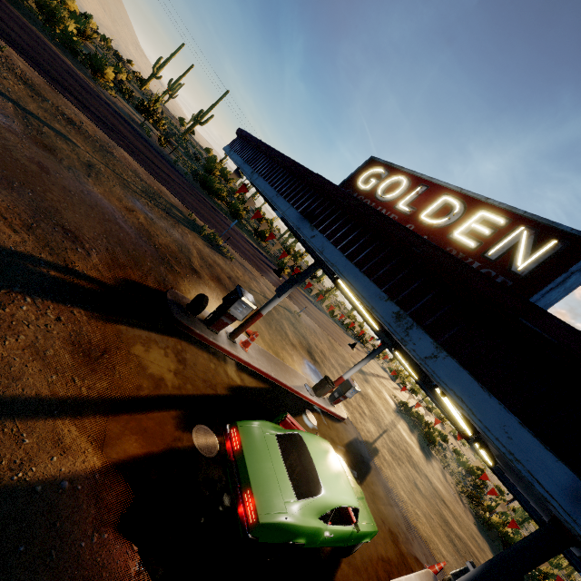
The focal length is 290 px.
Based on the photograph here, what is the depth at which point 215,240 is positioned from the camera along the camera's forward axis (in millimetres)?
17094

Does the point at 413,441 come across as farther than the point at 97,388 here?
Yes

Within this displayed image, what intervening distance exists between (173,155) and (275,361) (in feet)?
79.8

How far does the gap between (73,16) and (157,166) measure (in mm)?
29998

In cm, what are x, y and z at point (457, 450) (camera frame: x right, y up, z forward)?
(2991, -2877, 5216)

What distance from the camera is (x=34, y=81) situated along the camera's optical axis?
1127cm

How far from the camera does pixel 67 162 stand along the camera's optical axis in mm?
9133

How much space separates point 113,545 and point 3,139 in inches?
362

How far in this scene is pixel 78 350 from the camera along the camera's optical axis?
16.0 ft

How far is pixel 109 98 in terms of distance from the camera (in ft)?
70.5

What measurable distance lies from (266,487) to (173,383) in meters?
2.83

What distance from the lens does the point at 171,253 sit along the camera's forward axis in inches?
427

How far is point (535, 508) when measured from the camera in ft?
32.3

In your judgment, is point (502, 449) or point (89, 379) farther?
point (89, 379)

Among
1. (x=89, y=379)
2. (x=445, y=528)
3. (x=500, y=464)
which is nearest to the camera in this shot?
(x=89, y=379)

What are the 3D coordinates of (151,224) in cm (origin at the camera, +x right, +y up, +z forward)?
(-536, 253, 1116)

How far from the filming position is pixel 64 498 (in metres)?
3.31

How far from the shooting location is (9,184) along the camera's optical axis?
6.26 metres

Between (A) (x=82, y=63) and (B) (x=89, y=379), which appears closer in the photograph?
(B) (x=89, y=379)

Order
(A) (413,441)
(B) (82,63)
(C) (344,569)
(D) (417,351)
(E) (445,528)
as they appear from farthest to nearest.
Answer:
(A) (413,441) → (B) (82,63) → (E) (445,528) → (C) (344,569) → (D) (417,351)

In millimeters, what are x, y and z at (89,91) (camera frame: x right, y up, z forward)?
(-12081, 11972, 17453)

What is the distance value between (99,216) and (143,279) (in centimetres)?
234

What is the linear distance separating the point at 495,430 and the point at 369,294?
1394 mm
